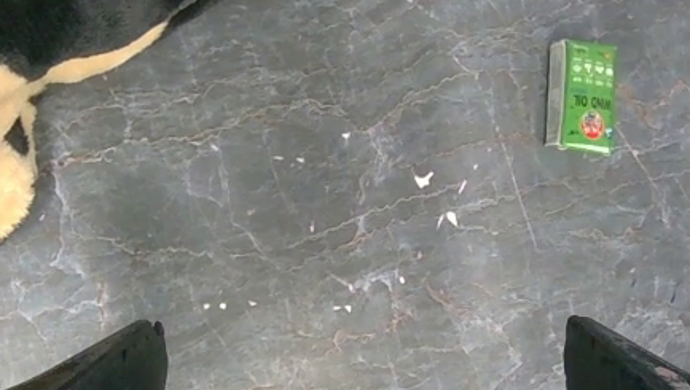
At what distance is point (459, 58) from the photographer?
1.194ft

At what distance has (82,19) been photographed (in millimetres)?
213

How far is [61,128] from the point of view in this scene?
0.980 ft

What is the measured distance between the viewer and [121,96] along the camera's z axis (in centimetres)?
30.8

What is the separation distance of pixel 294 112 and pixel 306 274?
0.078 metres

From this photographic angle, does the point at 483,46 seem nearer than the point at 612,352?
No

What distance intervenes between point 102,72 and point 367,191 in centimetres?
13.2

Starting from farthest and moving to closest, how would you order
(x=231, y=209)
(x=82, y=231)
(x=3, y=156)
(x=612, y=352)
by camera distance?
1. (x=231, y=209)
2. (x=82, y=231)
3. (x=3, y=156)
4. (x=612, y=352)

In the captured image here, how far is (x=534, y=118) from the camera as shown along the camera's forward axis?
0.378 meters

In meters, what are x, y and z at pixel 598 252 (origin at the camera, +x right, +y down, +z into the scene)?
(0.145, 0.033, 0.387)

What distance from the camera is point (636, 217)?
39.7 cm

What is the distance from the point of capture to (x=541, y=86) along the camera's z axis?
1.246 ft

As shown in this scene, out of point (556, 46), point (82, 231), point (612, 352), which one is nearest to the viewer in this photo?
point (612, 352)

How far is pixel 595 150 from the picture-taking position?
1.276 feet

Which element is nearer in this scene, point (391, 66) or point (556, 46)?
point (391, 66)

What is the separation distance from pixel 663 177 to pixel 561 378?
0.136 m

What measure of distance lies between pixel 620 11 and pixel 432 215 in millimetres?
171

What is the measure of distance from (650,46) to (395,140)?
0.176 meters

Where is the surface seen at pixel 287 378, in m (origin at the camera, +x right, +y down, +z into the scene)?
(-0.027, 0.087, 0.323)

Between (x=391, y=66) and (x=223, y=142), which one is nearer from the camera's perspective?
(x=223, y=142)

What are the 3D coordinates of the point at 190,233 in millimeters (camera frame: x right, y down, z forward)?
(-69, 18, 313)

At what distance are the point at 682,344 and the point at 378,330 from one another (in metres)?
0.200

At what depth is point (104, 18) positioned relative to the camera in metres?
0.223
